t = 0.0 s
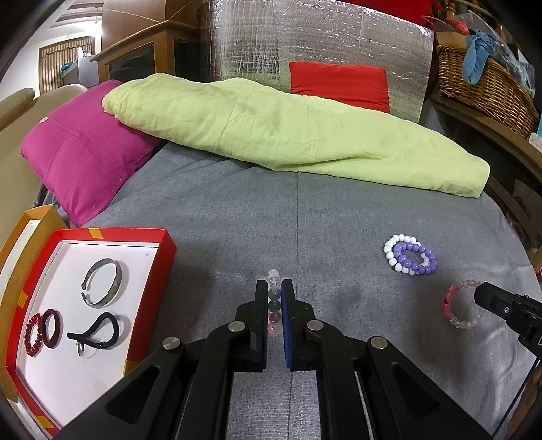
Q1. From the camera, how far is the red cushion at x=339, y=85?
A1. 62 cm.

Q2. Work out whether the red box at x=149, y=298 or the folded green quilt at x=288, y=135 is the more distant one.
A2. The more distant is the folded green quilt.

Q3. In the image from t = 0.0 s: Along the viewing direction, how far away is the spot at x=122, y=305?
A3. Looks like 16 cm.

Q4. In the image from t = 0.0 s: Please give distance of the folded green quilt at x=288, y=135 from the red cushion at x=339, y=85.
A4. approx 57 cm

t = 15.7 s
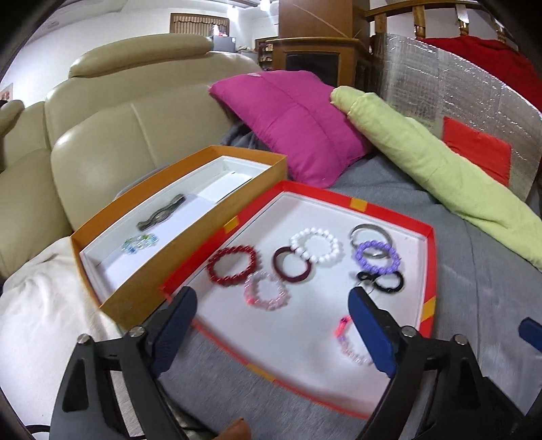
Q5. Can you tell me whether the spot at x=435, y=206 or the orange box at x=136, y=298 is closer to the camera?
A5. That's the orange box at x=136, y=298.

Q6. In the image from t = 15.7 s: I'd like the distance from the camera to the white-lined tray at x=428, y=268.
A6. Roughly 21 cm.

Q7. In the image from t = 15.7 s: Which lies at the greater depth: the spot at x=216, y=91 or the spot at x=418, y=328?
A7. My answer is the spot at x=216, y=91.

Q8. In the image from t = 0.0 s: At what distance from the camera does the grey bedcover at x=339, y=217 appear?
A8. Around 26 cm.

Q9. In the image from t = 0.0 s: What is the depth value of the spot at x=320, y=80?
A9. Estimated at 64 cm.

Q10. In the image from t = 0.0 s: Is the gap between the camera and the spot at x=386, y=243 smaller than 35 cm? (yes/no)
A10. yes

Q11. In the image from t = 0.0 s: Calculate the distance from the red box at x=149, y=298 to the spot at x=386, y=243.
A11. Around 26 cm.

